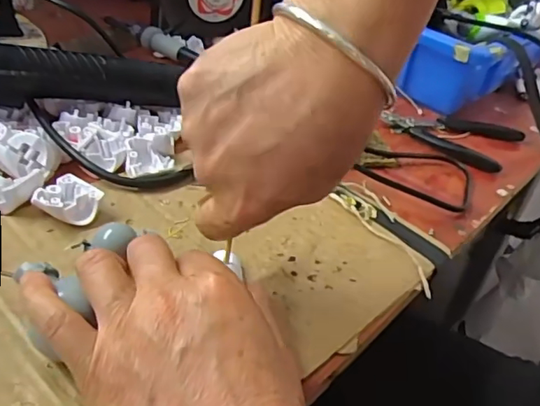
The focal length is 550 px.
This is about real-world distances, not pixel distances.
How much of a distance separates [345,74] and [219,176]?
0.224 feet

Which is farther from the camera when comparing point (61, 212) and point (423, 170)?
point (423, 170)

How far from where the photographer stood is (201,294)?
0.728 ft

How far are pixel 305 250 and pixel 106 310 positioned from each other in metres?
0.15

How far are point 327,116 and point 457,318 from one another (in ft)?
1.96

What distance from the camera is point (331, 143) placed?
22.7 cm

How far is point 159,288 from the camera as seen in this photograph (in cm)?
22.7

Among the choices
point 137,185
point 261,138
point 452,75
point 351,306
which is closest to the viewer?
point 261,138

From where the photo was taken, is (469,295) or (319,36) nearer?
(319,36)

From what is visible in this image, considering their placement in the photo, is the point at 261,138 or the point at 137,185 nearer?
the point at 261,138

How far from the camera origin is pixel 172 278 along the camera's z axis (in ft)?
0.76

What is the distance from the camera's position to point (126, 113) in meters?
0.42

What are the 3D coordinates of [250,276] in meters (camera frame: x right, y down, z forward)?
(-0.012, 0.043, 0.321)

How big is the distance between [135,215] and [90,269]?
4.65 inches

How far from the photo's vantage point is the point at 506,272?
0.66 metres

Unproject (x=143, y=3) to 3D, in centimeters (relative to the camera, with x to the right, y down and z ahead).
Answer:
(-16.3, -25.7, 70.6)

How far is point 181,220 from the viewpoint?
1.152 ft

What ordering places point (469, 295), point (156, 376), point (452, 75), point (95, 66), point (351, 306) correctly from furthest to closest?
point (469, 295) → point (452, 75) → point (95, 66) → point (351, 306) → point (156, 376)

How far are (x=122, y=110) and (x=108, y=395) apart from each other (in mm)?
265

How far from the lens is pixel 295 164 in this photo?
0.23 meters

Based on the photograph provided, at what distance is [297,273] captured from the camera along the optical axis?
0.33 meters

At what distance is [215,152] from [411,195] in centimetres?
22.5

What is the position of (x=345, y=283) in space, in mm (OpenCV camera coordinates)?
(46, 48, 328)
